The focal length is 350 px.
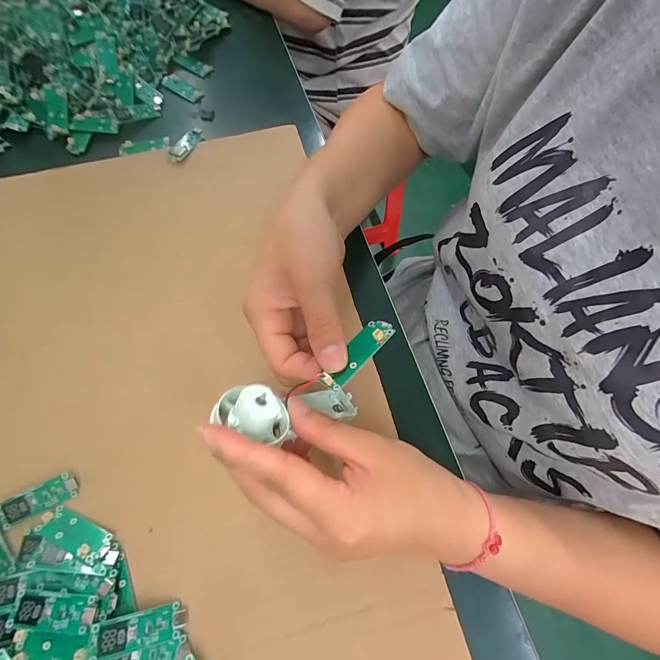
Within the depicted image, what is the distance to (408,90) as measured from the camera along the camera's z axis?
285mm

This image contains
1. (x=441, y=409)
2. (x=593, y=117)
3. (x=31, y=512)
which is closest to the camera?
(x=593, y=117)

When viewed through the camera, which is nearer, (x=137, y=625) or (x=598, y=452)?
(x=598, y=452)

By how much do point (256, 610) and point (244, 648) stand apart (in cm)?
2.0

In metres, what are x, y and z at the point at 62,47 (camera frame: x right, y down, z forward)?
(-0.283, -0.299, 0.371)

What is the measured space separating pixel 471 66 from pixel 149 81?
35.5 cm

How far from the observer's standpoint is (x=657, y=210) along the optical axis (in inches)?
5.92

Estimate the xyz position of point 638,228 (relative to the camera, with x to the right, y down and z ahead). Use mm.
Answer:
(140, -46, 159)

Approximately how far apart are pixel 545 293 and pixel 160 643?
315 mm

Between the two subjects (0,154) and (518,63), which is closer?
(518,63)

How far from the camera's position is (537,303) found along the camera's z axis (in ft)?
0.693

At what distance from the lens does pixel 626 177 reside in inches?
6.53

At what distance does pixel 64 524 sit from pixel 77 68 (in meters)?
0.443

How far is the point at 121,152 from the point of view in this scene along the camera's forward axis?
366 millimetres

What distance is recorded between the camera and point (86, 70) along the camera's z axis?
0.378 m

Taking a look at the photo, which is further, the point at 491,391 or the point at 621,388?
the point at 491,391

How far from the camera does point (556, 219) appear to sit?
0.194 metres

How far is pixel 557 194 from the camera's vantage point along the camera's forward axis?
0.629 feet

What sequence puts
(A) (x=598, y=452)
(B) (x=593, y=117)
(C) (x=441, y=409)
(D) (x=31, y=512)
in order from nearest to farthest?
(B) (x=593, y=117)
(A) (x=598, y=452)
(D) (x=31, y=512)
(C) (x=441, y=409)

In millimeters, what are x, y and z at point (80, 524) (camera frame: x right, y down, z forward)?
(-171, 133, 241)

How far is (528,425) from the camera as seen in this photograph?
0.241 metres

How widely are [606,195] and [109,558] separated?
1.184 feet

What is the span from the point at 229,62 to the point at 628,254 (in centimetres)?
48.2
